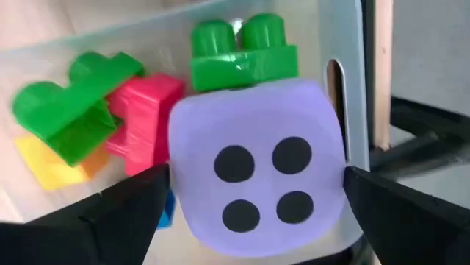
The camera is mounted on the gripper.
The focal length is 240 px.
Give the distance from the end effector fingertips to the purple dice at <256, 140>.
I estimate 1.7 cm.
